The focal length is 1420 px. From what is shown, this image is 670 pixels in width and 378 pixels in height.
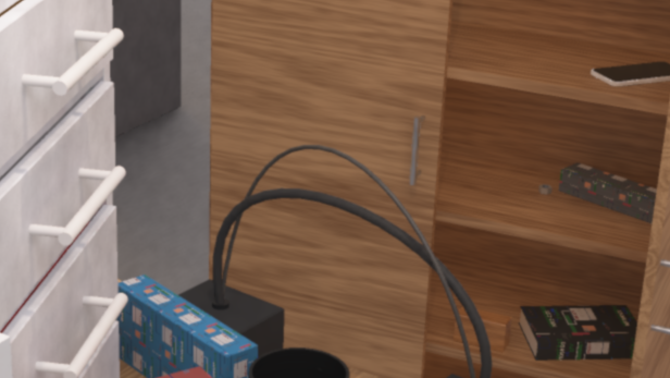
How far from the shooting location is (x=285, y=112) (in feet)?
7.632

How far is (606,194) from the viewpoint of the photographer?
2.329 meters

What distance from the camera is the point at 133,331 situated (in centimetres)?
144.9

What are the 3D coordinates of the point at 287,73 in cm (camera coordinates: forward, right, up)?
(230.0, -7.6, 18.7)

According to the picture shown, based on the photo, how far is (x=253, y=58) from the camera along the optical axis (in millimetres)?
2314

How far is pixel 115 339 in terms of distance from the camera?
4.330ft

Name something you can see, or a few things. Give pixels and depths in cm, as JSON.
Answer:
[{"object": "box", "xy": [184, 343], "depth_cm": 137.9}]

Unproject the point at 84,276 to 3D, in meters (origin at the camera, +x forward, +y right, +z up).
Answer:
(1.203, -0.212, -0.074)

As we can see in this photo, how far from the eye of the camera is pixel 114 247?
128.6cm

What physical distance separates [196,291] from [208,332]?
15.4cm

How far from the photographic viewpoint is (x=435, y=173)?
2.258 m

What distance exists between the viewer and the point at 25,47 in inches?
39.84
